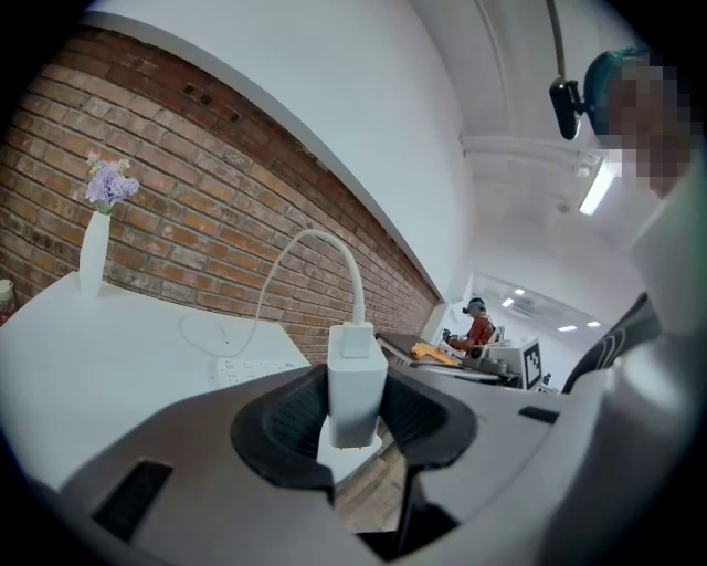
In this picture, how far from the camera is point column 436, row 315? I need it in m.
2.62
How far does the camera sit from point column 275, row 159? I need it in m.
0.49
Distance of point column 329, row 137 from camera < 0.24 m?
No
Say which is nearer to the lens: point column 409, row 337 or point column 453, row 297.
point column 409, row 337
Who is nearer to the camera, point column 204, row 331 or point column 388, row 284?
point column 204, row 331
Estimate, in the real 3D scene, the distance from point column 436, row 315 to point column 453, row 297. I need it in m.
0.41
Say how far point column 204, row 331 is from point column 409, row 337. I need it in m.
1.93
